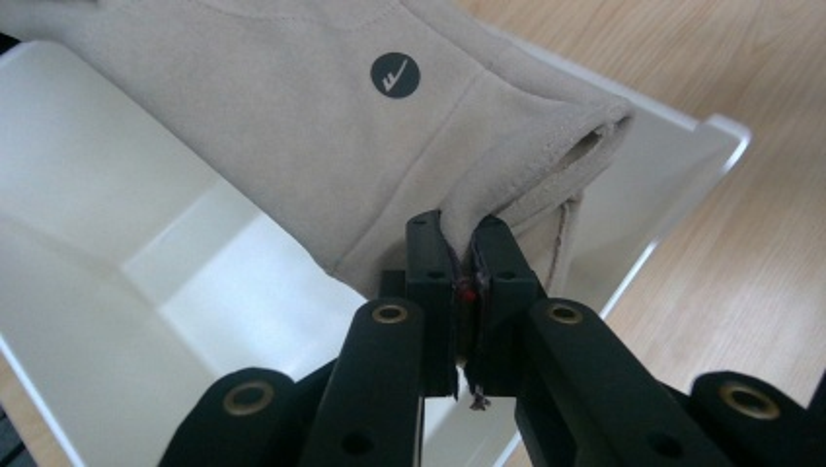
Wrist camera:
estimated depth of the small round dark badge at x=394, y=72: 16 cm
